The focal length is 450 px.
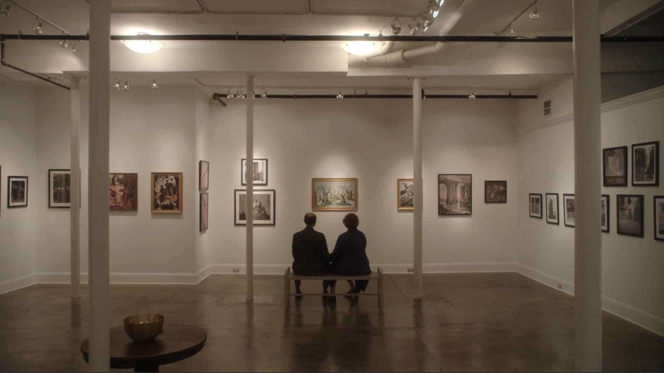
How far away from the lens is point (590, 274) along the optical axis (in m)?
4.41

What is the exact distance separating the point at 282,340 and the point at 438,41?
571cm

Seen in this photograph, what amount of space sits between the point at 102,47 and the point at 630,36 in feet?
30.2

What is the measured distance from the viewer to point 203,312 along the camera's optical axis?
27.9 ft

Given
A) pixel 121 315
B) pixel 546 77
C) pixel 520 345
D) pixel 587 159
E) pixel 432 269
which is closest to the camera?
pixel 587 159

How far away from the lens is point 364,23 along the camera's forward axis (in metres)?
8.21

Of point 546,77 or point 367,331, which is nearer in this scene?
point 367,331

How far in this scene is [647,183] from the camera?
24.5 ft

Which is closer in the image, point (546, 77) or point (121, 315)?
point (121, 315)

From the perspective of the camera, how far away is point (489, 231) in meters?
12.7

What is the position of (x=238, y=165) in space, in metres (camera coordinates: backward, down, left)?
(-12.66, -0.58, 2.60)

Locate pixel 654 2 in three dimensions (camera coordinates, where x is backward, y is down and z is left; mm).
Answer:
(-7023, -2849, -5004)

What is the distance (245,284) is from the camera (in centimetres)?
1098

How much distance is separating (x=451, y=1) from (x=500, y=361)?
5.43 m

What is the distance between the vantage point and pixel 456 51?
945 cm

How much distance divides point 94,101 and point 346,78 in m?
6.48

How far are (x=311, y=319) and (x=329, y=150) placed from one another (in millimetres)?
5775

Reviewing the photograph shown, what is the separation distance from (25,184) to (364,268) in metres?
8.49

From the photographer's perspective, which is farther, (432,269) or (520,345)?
(432,269)

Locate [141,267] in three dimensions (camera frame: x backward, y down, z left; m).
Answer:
(-11.23, 2.01, 4.73)

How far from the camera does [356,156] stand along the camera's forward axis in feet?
41.5

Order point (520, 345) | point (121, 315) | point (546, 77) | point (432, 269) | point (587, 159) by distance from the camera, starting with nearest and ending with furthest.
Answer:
point (587, 159)
point (520, 345)
point (121, 315)
point (546, 77)
point (432, 269)

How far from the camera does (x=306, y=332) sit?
7254 mm
